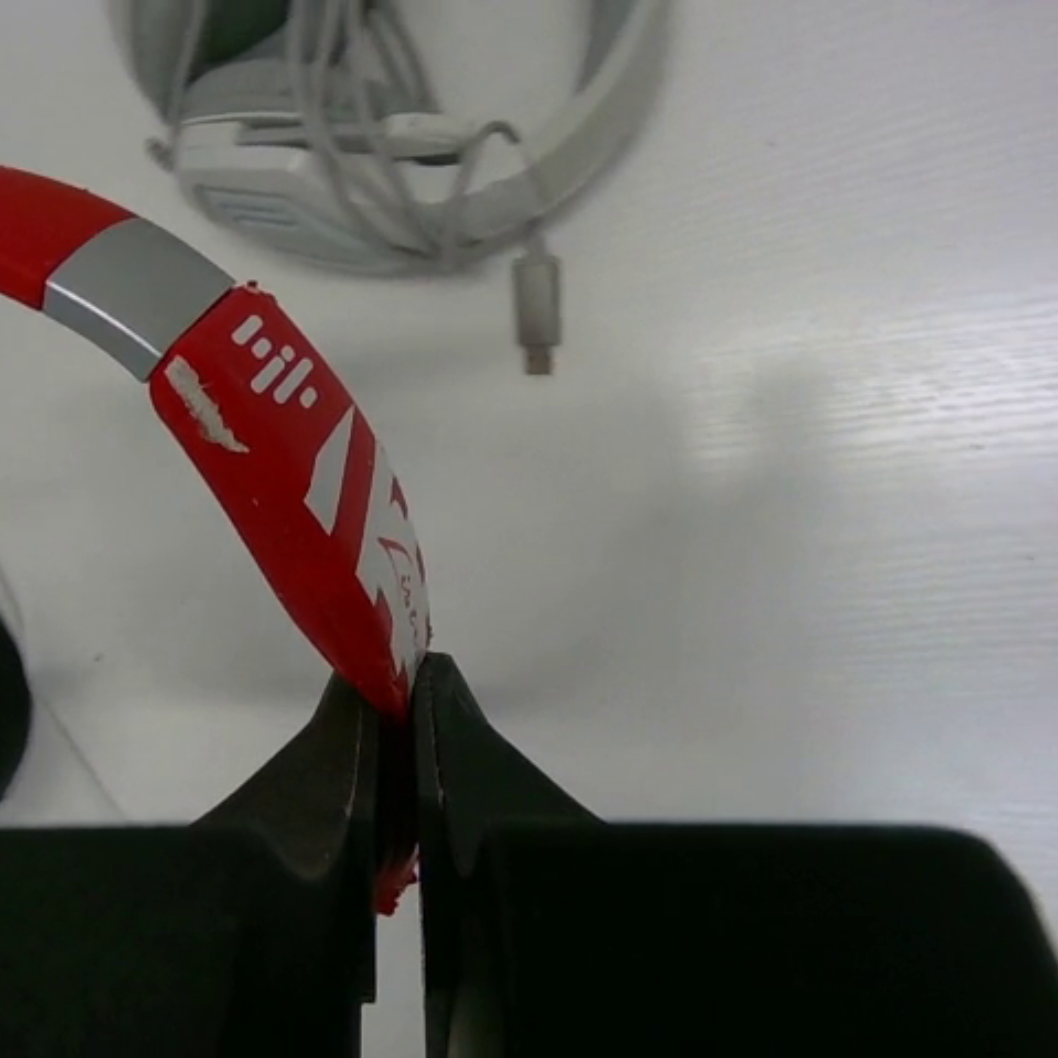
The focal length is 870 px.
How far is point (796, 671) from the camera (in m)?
0.341
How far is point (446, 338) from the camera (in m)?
0.380
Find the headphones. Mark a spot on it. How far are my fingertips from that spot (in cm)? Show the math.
Where the fingertips would meet: at (398, 666), depth ≈ 14.9 cm
Headphones: at (333, 159), depth ≈ 29.4 cm
Ahead = object depth - fingertip depth = 29.4 - 14.9 = 14.5 cm
Right of the fingertips ≈ -2.5 cm
Down from the fingertips ≈ -15.1 cm
Straight-line distance = √(ahead² + right² + down²) = √(14.5² + (-2.5)² + (-15.1)²) = 21.1 cm
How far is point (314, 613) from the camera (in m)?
0.107
